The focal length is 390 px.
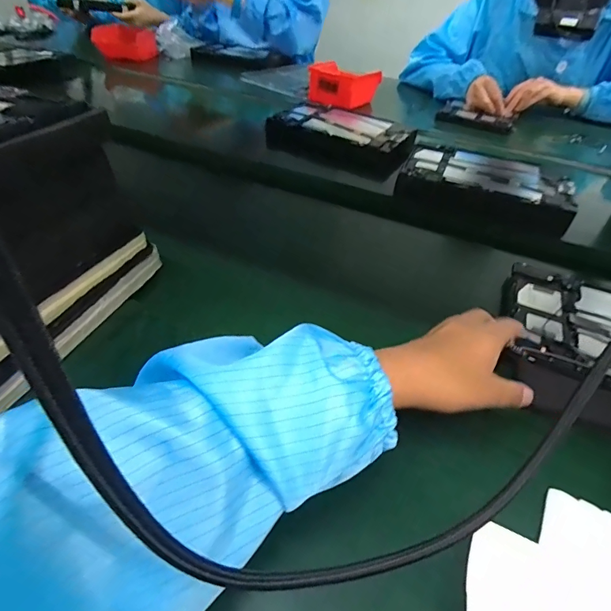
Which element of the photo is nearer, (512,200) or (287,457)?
(287,457)

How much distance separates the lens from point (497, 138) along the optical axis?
0.784 metres

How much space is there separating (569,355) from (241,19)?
112.0 cm

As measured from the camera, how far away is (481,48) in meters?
0.951

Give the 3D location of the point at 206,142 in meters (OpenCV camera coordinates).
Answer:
(-0.338, -0.555, 1.330)

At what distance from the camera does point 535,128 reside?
0.905m

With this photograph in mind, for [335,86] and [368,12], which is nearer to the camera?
[335,86]

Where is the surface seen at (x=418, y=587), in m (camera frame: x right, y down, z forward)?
(0.064, 0.160, 0.222)

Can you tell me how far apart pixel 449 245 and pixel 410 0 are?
161.8cm

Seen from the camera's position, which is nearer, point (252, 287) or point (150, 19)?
point (252, 287)

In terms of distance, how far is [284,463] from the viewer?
186 millimetres

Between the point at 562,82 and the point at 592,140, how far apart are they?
6.14 inches

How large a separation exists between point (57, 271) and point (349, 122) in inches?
23.53

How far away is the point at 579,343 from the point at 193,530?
35.3cm

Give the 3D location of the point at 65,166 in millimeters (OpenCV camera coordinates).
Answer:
(-166, -96, 272)

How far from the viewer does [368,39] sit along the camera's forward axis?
6.456ft

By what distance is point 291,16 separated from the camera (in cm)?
101.1

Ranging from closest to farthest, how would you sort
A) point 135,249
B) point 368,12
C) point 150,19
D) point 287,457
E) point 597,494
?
1. point 287,457
2. point 597,494
3. point 135,249
4. point 150,19
5. point 368,12

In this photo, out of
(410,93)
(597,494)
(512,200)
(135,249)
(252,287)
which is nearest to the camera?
(597,494)

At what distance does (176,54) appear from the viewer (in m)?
1.107

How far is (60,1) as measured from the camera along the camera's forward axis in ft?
4.045

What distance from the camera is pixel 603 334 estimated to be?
36.2 centimetres

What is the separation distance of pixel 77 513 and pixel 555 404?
310 mm
